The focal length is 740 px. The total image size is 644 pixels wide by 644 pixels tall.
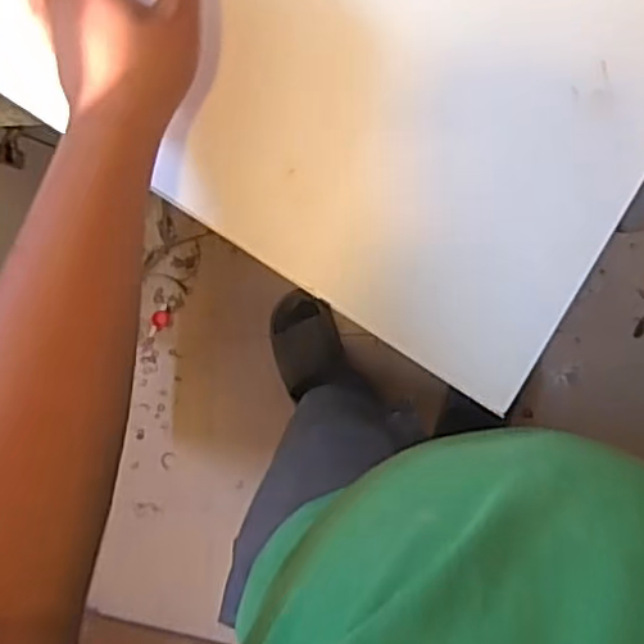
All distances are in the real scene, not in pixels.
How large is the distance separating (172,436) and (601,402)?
778 mm

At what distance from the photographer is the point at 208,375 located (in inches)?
56.51

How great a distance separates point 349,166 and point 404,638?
27.2 centimetres

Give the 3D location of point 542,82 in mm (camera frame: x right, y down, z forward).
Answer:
(137, -150, 431)

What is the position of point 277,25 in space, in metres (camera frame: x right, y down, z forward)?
(-0.028, -0.192, 0.446)

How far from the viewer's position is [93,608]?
143.9 centimetres

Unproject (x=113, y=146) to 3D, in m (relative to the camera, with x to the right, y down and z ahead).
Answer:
(-0.109, -0.095, 0.384)

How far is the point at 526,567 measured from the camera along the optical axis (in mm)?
301

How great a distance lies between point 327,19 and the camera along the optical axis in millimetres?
444

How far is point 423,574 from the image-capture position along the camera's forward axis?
0.299 metres

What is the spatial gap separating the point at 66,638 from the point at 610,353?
3.782 feet

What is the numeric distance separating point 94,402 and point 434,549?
7.10 inches

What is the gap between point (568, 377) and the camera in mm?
1328

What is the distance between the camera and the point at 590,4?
0.412m

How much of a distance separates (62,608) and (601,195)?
350 mm

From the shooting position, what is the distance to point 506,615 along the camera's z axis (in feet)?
0.926

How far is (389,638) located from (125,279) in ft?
0.722

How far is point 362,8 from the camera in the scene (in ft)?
1.441
